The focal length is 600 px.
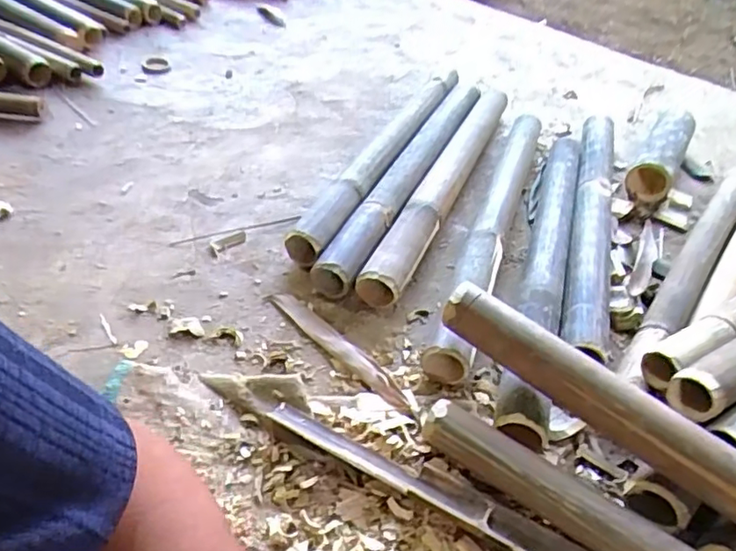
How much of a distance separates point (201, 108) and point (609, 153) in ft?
2.336

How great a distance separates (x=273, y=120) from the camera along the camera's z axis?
1067mm

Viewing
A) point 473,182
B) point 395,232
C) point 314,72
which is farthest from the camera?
point 314,72

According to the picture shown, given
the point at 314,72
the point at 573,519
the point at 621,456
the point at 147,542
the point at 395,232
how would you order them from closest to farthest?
the point at 147,542 → the point at 573,519 → the point at 621,456 → the point at 395,232 → the point at 314,72

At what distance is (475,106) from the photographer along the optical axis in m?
1.094

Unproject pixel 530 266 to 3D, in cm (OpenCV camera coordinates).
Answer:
(21.2, -1.2, 78.1)

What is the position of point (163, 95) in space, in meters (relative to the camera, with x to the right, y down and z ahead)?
(-0.373, -0.330, 1.098)

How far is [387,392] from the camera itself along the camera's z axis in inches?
25.61

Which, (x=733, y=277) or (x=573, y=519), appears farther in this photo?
(x=733, y=277)

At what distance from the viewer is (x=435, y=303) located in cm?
78.2

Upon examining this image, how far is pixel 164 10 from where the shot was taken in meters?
1.304

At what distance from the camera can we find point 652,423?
0.530 metres

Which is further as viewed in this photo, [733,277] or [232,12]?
[232,12]

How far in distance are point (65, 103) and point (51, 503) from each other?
3.211 feet

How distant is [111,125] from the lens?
1013 millimetres

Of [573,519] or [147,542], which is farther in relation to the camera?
[573,519]

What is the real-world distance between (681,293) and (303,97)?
2.425 feet

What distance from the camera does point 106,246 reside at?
79.4 centimetres

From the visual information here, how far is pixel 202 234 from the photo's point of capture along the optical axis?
2.715 ft

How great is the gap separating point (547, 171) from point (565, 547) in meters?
0.638

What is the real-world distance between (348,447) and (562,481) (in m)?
0.201

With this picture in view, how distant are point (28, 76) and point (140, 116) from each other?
0.196m

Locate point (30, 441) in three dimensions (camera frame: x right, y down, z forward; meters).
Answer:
(-0.109, 0.053, 0.193)
